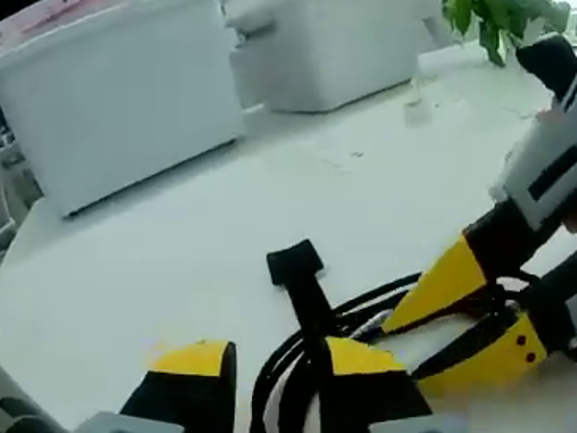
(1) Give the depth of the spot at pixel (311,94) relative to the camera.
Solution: About 64.3 cm from the camera.
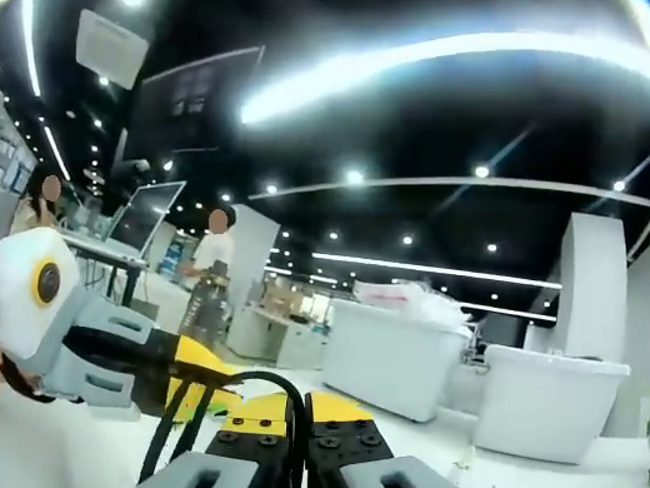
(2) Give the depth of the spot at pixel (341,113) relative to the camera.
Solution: About 264.0 cm from the camera.
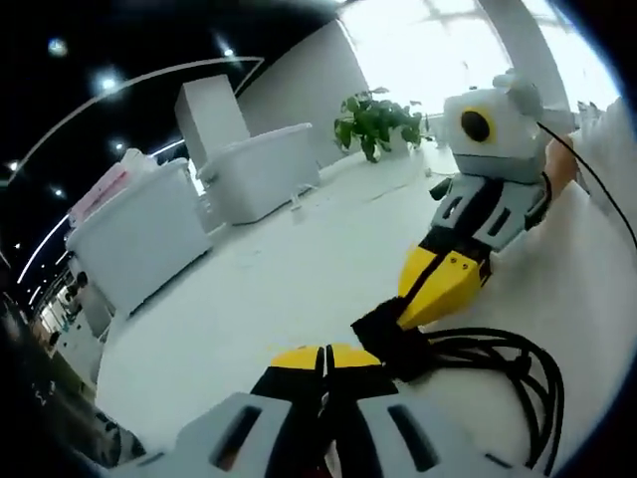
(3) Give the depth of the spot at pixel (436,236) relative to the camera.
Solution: About 13.4 cm from the camera.
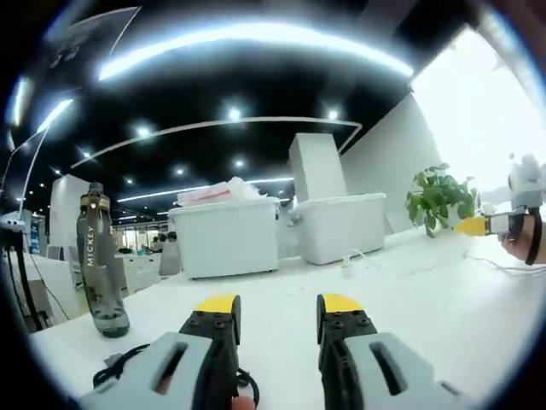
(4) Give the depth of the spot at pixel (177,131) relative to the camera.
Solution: About 272.9 cm from the camera.
